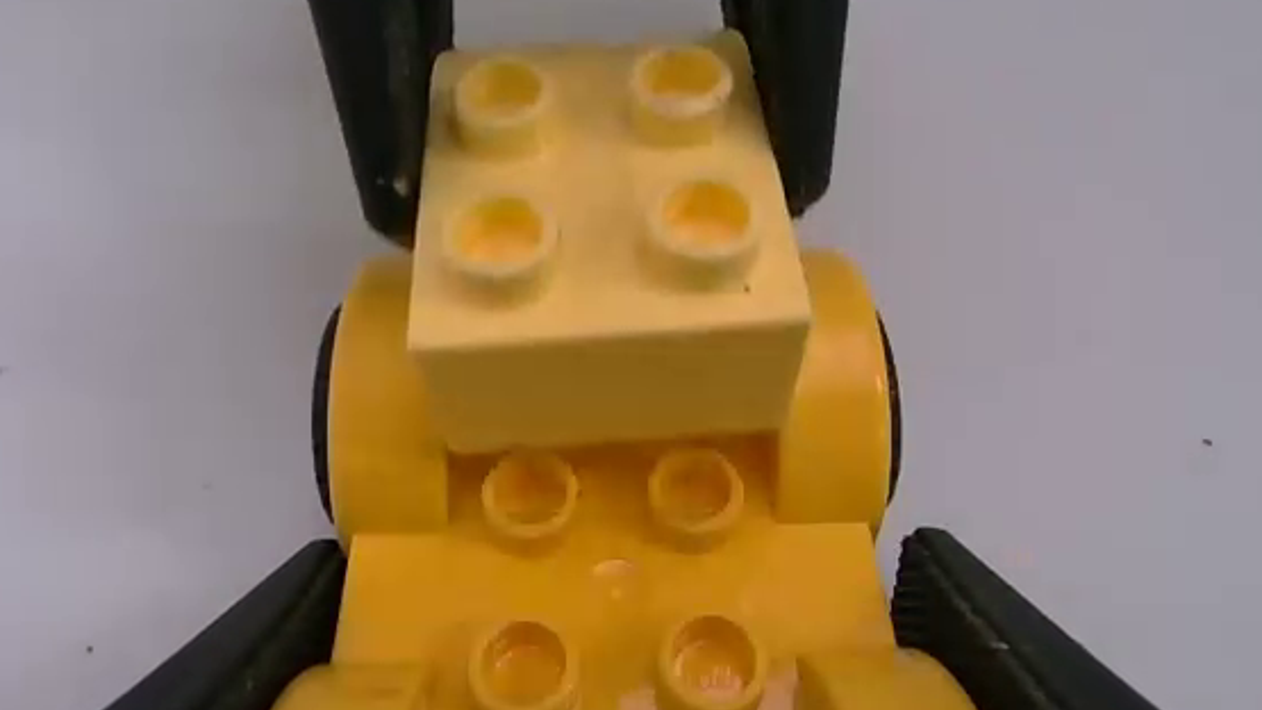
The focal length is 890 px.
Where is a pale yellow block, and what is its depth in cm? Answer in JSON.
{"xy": [608, 178], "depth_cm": 8.0}
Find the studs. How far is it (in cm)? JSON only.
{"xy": [533, 492], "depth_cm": 8.7}
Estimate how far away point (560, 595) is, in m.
0.08
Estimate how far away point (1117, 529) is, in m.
0.11
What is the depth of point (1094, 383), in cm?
12.6
